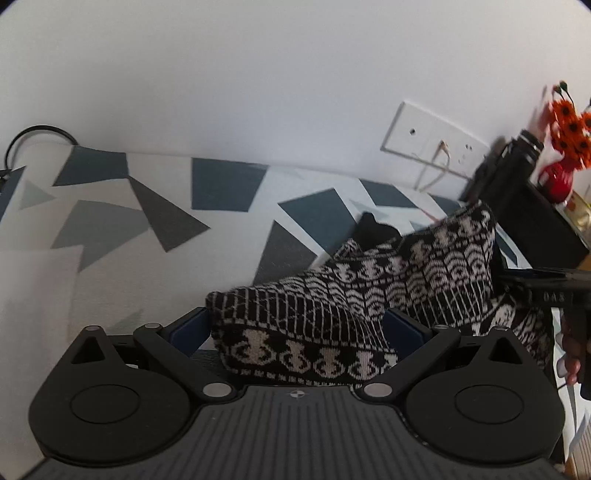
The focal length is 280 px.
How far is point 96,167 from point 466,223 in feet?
1.33

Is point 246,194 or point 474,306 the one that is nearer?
point 474,306

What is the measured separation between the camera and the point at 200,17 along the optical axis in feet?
0.74

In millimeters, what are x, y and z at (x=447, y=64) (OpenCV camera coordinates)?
(254, -301, 339)

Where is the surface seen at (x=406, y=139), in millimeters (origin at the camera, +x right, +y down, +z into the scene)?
(193, -182, 430)

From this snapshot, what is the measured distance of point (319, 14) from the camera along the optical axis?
258 millimetres

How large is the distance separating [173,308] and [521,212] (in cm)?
76.7

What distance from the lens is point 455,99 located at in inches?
15.45

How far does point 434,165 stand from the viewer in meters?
0.49

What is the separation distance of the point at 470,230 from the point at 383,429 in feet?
0.63

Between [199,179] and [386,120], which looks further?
[386,120]

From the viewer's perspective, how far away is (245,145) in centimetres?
36.9

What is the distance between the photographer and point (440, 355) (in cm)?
7.4

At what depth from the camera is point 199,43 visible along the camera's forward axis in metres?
0.25

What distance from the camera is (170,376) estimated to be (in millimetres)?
67

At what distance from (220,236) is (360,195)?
23.8cm

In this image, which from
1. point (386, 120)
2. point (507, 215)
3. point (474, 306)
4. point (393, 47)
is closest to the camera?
point (474, 306)

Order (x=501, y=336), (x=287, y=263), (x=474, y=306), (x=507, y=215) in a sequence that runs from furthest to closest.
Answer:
(x=507, y=215) → (x=287, y=263) → (x=474, y=306) → (x=501, y=336)

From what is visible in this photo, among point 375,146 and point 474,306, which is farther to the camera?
point 375,146

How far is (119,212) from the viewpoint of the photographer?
0.24 m

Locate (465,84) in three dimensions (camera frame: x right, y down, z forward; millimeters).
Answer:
(309, -291, 372)

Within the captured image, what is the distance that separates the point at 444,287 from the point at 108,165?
385 millimetres

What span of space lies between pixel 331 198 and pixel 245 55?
0.23 m
